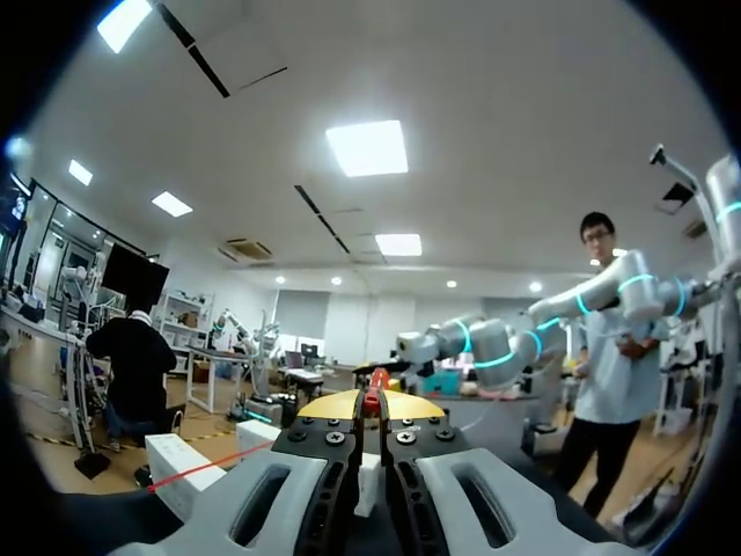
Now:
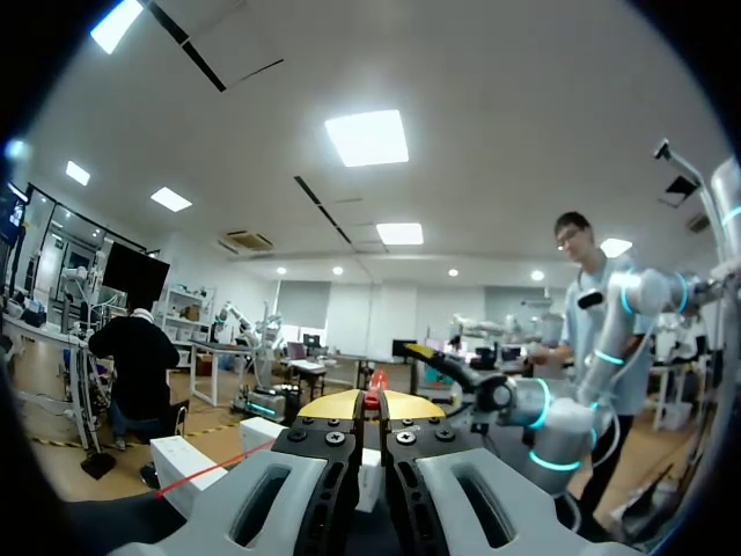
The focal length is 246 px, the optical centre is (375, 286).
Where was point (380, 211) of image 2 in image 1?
[379, 221]
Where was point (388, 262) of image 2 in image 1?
[386, 273]
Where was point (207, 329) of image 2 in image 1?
[205, 336]
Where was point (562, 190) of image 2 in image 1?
[560, 200]
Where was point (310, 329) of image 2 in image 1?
[308, 339]
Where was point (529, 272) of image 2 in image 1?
[527, 284]
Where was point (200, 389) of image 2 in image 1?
[197, 396]
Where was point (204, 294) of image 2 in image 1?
[202, 301]
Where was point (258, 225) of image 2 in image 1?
[258, 233]
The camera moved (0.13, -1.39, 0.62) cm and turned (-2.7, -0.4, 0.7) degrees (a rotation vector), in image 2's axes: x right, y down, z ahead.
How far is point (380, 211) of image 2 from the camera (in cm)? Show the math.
Same point in image 1: (379, 221)
Lens distortion: small
Corrected for the turn = (379, 221) rotated by (2.7, 0.4, -0.7) degrees = (380, 208)
Parallax in y = 208 - 211 = -3 px, too small to triangulate
Depth ≈ 294.2 cm
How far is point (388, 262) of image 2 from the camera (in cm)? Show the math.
Same point in image 1: (386, 273)
Lens distortion: small
Corrected for the turn = (386, 273) rotated by (2.7, 0.4, -0.7) degrees = (388, 261)
Parallax in y = 261 - 262 = -1 px, too small to triangulate
Depth ≈ 440.5 cm
